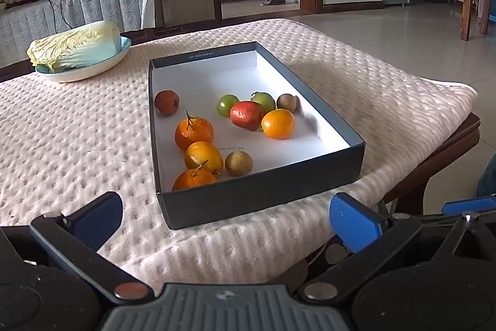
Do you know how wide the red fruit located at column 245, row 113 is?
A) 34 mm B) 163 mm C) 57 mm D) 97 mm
A

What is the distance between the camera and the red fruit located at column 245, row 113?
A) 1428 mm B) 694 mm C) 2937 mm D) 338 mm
D

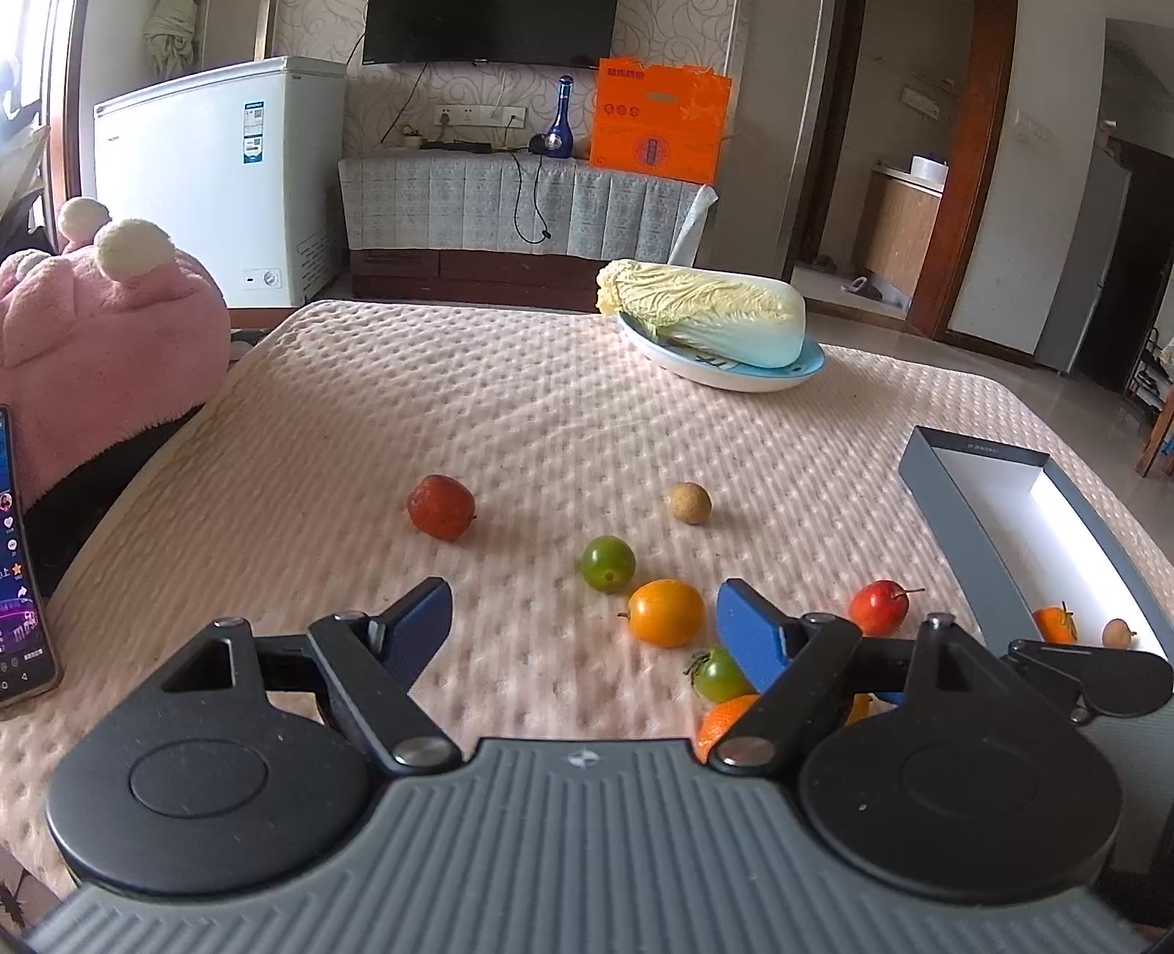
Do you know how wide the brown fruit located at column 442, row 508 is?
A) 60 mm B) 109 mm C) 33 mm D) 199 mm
C

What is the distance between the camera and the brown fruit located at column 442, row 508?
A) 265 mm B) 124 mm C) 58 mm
A

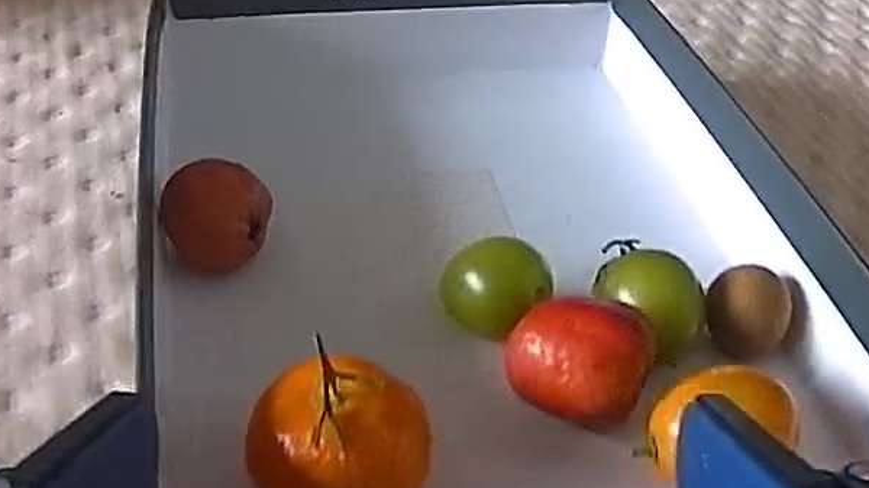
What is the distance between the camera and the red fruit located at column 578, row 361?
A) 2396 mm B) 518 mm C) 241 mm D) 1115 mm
C

